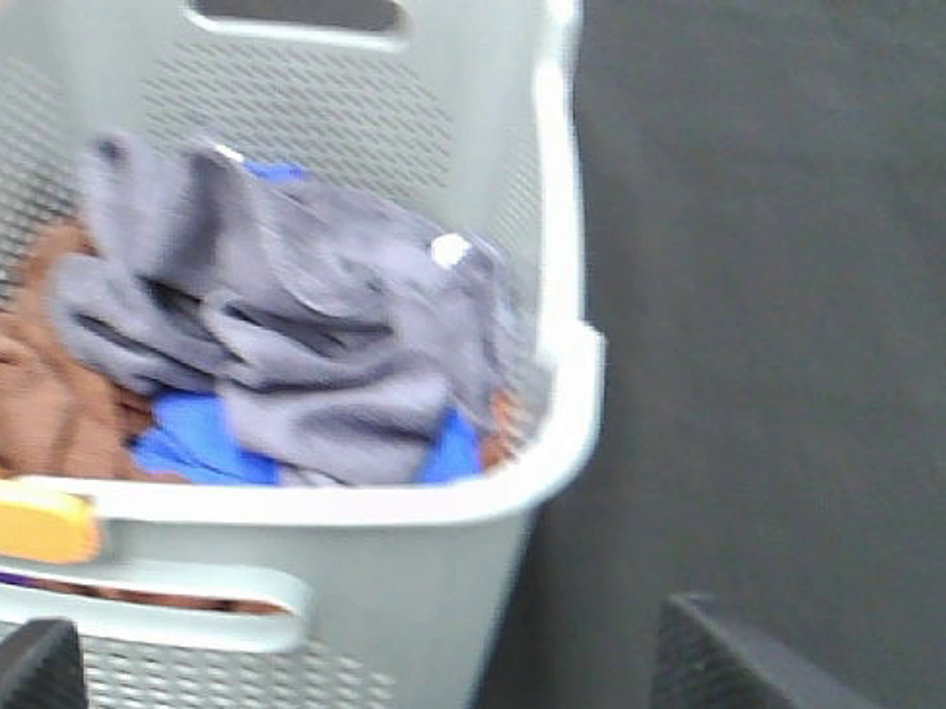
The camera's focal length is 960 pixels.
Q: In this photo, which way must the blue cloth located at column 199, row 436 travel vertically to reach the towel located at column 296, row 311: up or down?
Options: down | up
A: up
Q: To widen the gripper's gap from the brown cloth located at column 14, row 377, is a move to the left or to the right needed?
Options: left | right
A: right
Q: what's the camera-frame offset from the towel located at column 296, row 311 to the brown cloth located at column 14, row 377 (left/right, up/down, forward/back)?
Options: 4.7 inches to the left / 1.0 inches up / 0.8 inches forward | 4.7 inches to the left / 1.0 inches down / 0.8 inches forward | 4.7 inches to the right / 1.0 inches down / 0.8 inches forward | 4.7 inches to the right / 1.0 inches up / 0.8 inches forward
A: 4.7 inches to the left / 1.0 inches down / 0.8 inches forward
